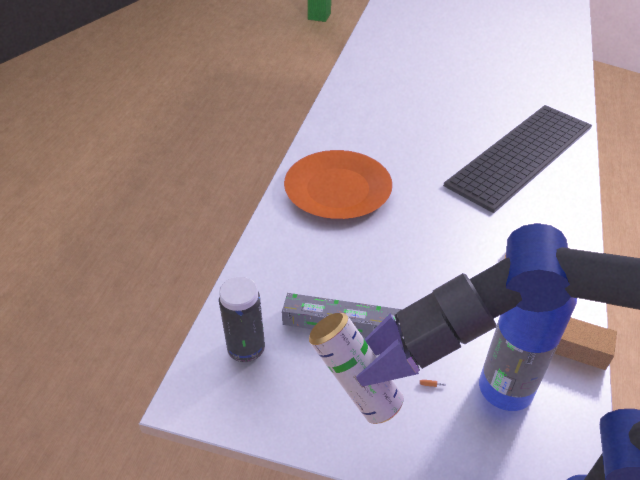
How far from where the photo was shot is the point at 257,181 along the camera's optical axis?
2.816 metres

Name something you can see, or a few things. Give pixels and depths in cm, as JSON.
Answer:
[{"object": "bottle", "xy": [522, 354], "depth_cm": 86.3}, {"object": "box", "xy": [588, 343], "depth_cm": 100.4}]

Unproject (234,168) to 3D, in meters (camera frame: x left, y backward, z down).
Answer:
(0.399, -2.884, -0.334)

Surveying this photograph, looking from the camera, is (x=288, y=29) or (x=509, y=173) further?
(x=288, y=29)

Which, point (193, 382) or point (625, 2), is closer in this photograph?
point (193, 382)

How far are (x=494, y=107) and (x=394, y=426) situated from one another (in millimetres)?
953

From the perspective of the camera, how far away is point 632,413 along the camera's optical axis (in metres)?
0.718

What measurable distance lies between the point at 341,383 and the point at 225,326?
1.021 feet

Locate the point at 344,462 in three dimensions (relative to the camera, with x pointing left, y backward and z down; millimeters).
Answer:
(-36, -902, 325)

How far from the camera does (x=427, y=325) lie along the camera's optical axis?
2.221ft

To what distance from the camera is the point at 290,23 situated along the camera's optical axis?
3961mm

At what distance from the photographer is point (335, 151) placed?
1.415m

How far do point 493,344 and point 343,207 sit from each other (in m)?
0.490

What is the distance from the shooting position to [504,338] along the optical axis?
87.3 cm

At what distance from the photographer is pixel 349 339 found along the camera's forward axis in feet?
2.261

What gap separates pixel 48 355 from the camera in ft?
7.001

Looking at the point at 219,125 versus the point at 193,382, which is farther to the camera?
the point at 219,125

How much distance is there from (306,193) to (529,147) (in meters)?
0.537
